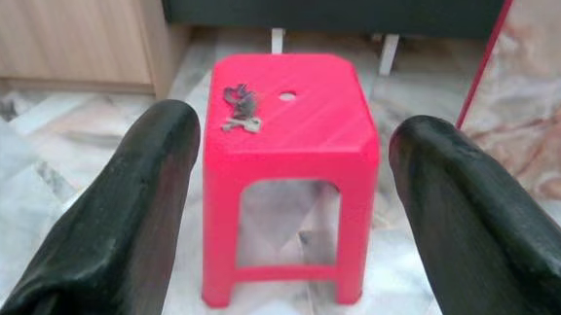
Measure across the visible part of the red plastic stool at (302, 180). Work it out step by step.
Actual span ≈ 26.4 cm
Edges: (203, 180), (375, 181)
Span in the image = √((375 − 203)² + (181 − 180)²) = 172 px
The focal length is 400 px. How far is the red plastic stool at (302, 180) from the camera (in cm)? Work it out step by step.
Distance from the camera = focal length × actual span ÷ span in the image = 400 × 26.4 ÷ 172 = 61.4 cm
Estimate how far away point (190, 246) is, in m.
0.91
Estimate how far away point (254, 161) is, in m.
0.56
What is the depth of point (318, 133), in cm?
58.4
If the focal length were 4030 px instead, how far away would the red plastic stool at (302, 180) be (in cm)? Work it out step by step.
Distance from the camera = focal length × actual span ÷ span in the image = 4030 × 26.4 ÷ 172 = 618.6 cm
